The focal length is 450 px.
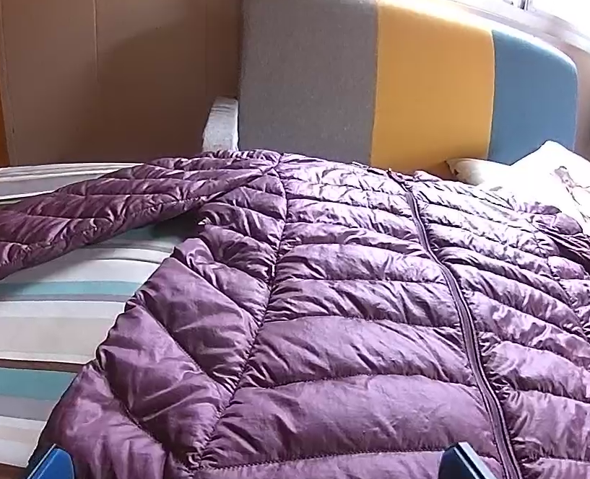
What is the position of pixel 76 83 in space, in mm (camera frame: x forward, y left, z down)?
(1414, 761, -602)

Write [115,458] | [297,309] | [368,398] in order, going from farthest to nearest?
[297,309]
[368,398]
[115,458]

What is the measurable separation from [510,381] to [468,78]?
1.190 m

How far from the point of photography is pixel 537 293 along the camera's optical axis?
14.57 inches

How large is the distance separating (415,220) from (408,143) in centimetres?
84.3

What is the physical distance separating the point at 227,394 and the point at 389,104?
1.144 m

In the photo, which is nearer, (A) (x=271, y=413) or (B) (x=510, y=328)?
(A) (x=271, y=413)

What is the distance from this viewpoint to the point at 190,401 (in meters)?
0.207

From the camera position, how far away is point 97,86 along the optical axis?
4.668 feet

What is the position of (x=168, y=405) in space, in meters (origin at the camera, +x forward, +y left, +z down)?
(0.205, 0.063, 0.082)

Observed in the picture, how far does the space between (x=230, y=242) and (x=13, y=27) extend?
158.2 cm

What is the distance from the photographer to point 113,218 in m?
0.381

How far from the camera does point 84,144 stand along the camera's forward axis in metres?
1.505

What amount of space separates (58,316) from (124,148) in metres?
1.367

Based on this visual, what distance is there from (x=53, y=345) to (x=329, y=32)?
44.60 inches

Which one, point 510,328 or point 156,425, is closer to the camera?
point 156,425

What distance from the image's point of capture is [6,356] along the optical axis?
0.816 feet

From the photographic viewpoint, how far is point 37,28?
51.65 inches

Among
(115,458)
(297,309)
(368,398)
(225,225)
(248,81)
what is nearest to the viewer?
(115,458)

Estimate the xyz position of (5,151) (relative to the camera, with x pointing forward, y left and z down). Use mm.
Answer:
(1481, 1118, -406)

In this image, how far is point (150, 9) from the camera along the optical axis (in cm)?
132.9

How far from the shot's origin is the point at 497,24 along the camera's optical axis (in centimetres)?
123.7

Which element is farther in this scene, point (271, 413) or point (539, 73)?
point (539, 73)
